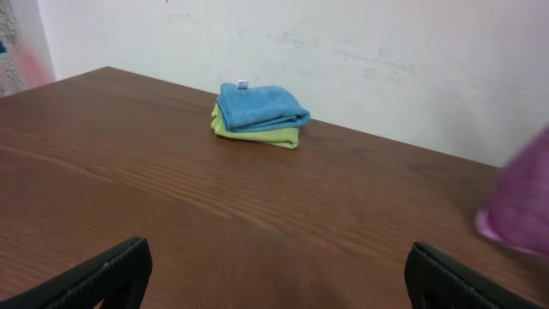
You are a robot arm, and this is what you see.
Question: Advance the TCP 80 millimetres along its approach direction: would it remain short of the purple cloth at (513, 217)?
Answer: yes

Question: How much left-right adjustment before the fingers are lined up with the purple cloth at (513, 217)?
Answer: It comes to 0.274 metres right.

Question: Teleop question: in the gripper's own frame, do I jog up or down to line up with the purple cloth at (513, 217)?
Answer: It's down.

